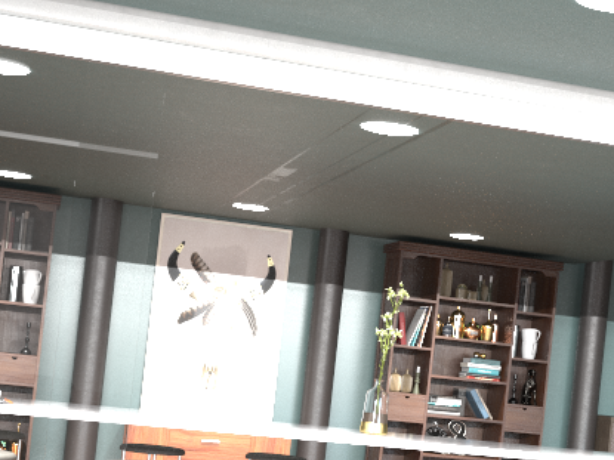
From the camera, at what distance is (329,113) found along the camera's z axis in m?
5.40

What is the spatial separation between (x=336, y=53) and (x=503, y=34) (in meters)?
0.62

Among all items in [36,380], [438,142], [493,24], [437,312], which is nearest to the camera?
[493,24]

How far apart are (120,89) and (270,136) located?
2.00m

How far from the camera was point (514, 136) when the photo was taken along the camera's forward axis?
542 cm

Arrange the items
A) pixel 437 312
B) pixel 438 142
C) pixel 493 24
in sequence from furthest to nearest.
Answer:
pixel 437 312, pixel 438 142, pixel 493 24

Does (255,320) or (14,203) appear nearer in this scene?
(14,203)

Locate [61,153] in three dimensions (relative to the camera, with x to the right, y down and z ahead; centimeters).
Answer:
(-75, -23, 415)

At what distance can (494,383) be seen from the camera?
9.95 m

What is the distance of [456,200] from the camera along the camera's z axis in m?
7.60

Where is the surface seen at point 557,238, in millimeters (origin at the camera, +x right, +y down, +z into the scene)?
(1724, 58, 8977)

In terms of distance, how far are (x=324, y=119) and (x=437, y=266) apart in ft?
15.1

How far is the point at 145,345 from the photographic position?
32.6 ft

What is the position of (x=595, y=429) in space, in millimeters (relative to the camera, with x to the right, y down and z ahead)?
(2336, 1613, 10409)

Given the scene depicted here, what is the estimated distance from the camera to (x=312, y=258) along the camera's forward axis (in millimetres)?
10255

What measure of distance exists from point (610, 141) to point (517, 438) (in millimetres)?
6270

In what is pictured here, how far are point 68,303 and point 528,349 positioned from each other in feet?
21.6

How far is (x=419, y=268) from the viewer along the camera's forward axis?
10348mm

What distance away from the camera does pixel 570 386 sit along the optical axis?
10611 millimetres

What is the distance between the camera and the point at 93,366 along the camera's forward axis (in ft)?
13.5

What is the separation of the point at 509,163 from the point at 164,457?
175 inches

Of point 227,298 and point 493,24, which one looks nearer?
point 493,24

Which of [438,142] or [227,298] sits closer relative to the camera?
[438,142]
